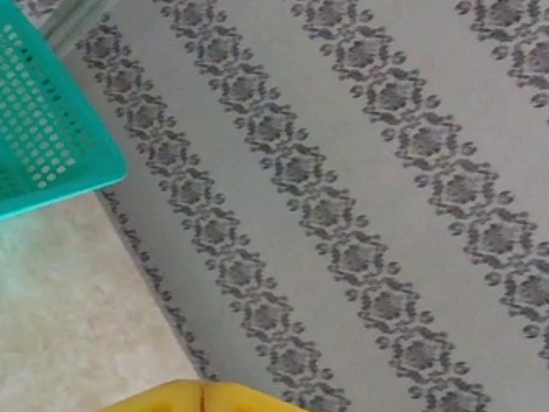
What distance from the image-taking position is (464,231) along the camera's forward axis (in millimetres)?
683

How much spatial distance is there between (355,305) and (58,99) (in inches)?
15.37

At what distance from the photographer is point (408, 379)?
714 mm

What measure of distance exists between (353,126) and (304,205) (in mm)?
105

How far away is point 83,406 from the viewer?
1.862 ft

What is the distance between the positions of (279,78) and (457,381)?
0.378 metres

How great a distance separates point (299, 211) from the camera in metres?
0.754

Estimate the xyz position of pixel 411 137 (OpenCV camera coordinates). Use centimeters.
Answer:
(14.2, -7.2, 69.8)

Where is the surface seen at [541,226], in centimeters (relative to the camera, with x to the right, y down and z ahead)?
(25.4, 1.9, 65.4)

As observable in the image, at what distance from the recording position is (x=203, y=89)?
79.6 cm

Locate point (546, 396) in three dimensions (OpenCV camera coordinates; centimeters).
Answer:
(25.9, 18.2, 66.2)

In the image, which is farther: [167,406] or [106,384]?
[106,384]

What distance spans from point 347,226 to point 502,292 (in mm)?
168

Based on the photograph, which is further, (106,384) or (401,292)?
(401,292)

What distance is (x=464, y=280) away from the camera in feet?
2.249

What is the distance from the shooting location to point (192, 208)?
811mm

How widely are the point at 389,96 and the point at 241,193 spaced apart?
20.7 centimetres

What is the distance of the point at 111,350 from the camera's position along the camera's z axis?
63.8 centimetres

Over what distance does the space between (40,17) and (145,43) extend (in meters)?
0.154

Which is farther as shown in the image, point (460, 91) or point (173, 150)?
point (173, 150)

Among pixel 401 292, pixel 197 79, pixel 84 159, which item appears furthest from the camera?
pixel 197 79

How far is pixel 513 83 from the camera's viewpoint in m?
0.655

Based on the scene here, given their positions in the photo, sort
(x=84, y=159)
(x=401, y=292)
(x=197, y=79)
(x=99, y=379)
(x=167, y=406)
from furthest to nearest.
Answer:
(x=197, y=79), (x=401, y=292), (x=84, y=159), (x=99, y=379), (x=167, y=406)
